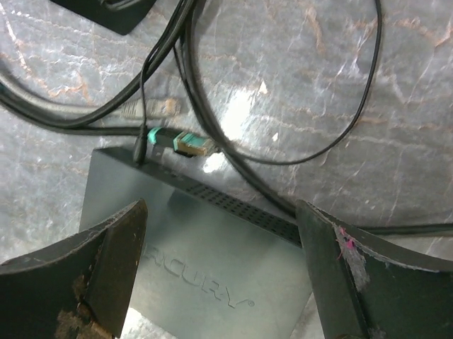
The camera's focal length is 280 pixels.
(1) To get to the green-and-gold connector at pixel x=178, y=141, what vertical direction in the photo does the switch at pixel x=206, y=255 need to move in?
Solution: Up.
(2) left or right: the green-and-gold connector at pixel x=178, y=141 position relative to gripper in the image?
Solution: Left.
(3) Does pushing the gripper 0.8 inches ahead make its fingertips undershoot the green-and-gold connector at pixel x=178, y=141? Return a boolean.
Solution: True
